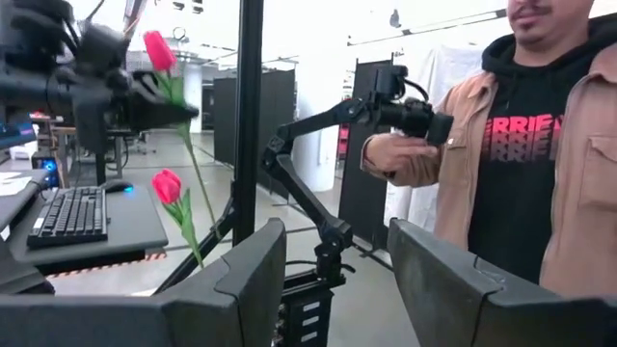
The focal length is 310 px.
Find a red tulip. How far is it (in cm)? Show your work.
Pixel: (166, 181)
Endpoints: (156, 192), (179, 180)
Size in pixels = √((179 − 156)² + (192 − 180)²) = 26 px
True size ≈ 3.8 cm
Distance = focal length × true size / size in pixels = 310 × 3.8 / 26 = 45.3 cm
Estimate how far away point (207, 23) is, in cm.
494.6
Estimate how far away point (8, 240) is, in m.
0.730
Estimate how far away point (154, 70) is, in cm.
36.7
